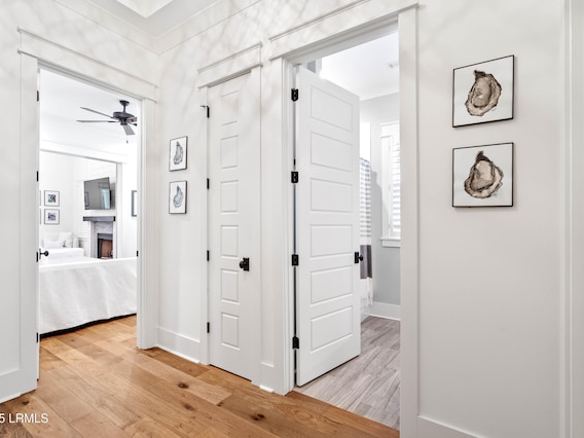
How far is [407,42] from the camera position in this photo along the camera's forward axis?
70.2 inches

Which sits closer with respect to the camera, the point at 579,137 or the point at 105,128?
the point at 579,137

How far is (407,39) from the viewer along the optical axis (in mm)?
1782

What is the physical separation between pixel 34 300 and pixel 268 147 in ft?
6.83

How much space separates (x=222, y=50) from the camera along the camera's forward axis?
2.69 m

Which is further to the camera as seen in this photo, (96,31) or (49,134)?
(49,134)

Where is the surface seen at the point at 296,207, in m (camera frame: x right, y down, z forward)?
(0.04, -0.09, 2.40)

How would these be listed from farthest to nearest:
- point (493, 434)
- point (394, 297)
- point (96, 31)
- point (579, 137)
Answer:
1. point (394, 297)
2. point (96, 31)
3. point (493, 434)
4. point (579, 137)

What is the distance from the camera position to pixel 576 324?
133cm

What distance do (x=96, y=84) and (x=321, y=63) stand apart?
6.95ft

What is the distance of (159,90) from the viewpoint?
3261 mm

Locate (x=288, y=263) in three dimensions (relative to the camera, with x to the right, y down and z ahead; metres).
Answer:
(-0.02, 0.33, 2.36)

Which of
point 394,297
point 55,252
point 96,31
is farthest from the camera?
point 55,252

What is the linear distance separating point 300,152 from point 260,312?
1.24 metres

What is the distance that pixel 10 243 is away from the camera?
2.30 meters

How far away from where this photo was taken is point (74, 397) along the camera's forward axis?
2.25 metres

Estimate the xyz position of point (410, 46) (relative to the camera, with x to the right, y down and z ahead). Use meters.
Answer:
(0.66, -0.95, 1.78)

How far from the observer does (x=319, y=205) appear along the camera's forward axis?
2584mm

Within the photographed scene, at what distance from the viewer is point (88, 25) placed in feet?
8.99

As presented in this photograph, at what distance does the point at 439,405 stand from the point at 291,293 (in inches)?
44.3

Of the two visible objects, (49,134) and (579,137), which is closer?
(579,137)

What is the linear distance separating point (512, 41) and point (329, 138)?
4.59 feet

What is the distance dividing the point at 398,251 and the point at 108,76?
3.70 m
